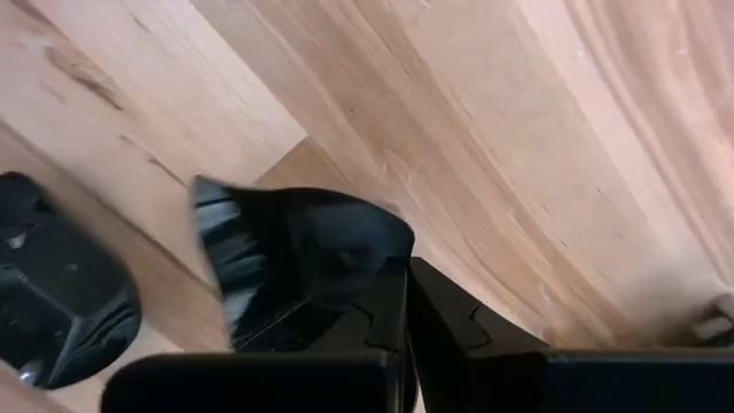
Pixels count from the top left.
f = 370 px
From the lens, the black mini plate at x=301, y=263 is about 15.3 cm away.
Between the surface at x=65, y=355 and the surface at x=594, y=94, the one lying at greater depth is the surface at x=65, y=355.
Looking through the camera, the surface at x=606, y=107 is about 14.2 cm away.
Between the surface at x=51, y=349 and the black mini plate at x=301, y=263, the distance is 12.8 cm.
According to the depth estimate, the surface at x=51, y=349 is 17.0 cm from the camera.
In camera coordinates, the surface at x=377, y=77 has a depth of 13.9 cm.
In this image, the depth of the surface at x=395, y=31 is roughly 13.2 cm.
